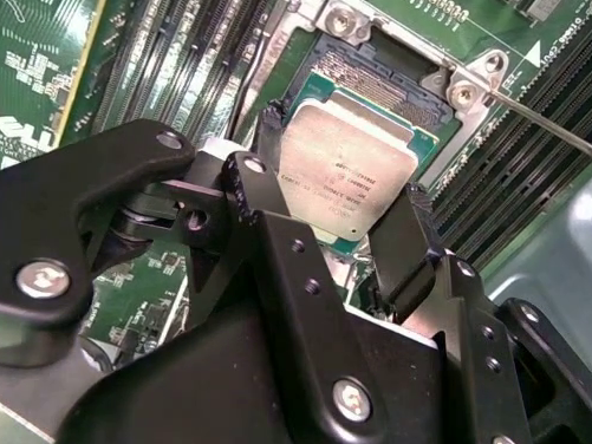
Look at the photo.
What depth does the camera see the point at [565, 83] at? Answer in cm. Reply in plain English. Its depth is about 14.8 centimeters.
What depth does the camera see the point at [514, 299] at? Answer in cm. Reply in plain English. Its depth is about 11.8 centimeters.
What depth does the camera see the point at [248, 418] at? Answer in cm. Reply in plain English. Its depth is about 6.2 centimeters.
What depth does the camera see the point at [215, 333] at? Answer in cm. Reply in plain English. Its depth is about 7.1 centimeters.
What depth does the camera see the point at [356, 273] at? Answer in cm. Reply in plain English. Its depth is about 19.6 centimeters.
